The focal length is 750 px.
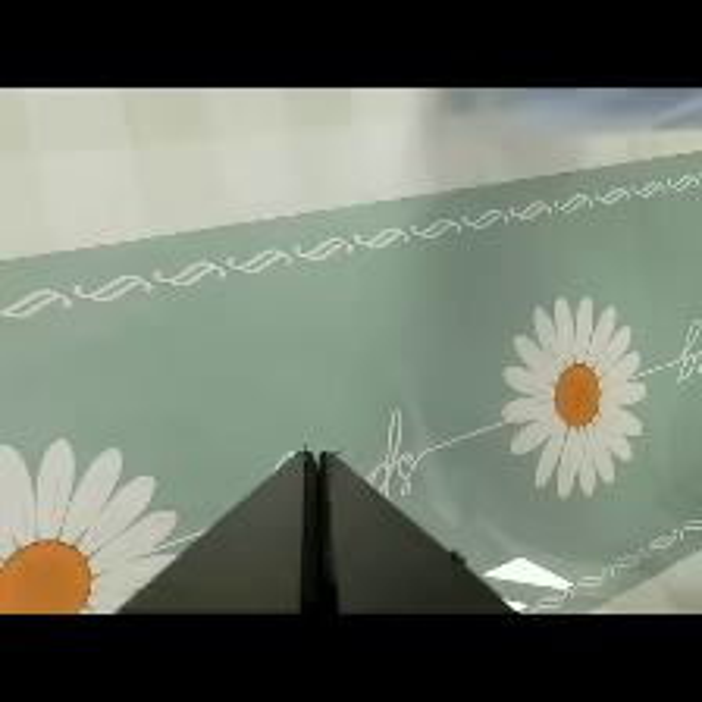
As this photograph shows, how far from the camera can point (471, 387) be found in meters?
0.404

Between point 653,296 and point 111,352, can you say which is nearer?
point 111,352

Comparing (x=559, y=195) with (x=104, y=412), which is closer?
(x=104, y=412)

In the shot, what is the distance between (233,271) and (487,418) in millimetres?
164

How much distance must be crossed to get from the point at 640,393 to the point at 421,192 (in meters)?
0.200

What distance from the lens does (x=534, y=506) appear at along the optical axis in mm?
427

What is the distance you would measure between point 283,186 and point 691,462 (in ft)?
1.086

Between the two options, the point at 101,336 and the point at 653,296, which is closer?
the point at 101,336

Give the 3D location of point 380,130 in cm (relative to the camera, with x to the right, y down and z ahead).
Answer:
(2.7, -11.6, 37.3)

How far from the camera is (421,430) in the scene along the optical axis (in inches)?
15.28

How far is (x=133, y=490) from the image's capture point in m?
0.316

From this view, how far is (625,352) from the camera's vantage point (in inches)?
18.16

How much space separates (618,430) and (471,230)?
0.162m

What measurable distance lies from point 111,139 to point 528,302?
0.780 feet

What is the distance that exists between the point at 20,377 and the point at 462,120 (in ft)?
0.837

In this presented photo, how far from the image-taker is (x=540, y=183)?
0.425 metres

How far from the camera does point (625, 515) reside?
464 mm

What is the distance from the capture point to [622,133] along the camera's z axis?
457 mm

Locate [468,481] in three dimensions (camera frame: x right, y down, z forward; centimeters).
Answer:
(7.6, 6.3, 40.3)

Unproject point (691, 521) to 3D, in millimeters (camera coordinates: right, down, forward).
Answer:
(239, 105, 495)

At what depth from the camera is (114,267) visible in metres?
0.312
